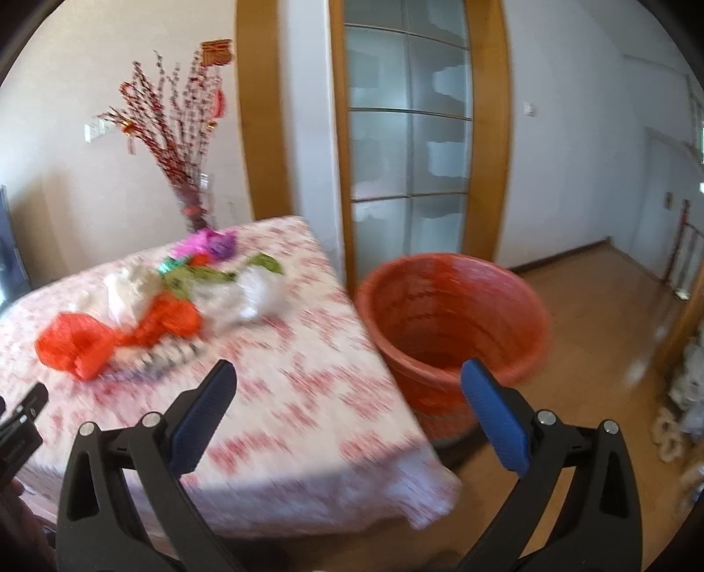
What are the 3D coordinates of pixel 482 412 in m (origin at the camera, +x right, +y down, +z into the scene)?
(0.050, 0.047, 0.085)

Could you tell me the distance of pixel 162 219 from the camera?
875 mm

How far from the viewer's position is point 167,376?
0.237 meters

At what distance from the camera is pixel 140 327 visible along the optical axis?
256 mm

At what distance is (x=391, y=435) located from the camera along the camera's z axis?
0.632 feet

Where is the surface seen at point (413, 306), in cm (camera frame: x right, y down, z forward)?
(11.9, 3.4, 49.8)

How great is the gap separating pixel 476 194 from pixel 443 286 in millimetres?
1368

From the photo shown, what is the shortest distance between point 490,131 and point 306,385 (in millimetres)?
1663

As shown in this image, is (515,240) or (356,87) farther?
(515,240)

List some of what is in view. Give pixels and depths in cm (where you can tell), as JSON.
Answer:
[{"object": "orange waste basket", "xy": [453, 317], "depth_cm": 50.1}, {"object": "glass door", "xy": [409, 145]}]

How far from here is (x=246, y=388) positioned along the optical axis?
0.766ft

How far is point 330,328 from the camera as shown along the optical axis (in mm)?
306

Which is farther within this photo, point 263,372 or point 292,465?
point 263,372

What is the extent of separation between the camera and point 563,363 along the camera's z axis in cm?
104.4

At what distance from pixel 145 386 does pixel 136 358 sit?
0.032 metres

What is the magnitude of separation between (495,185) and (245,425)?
1667mm

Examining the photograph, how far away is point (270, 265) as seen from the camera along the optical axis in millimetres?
422

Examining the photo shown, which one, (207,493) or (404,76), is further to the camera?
(404,76)
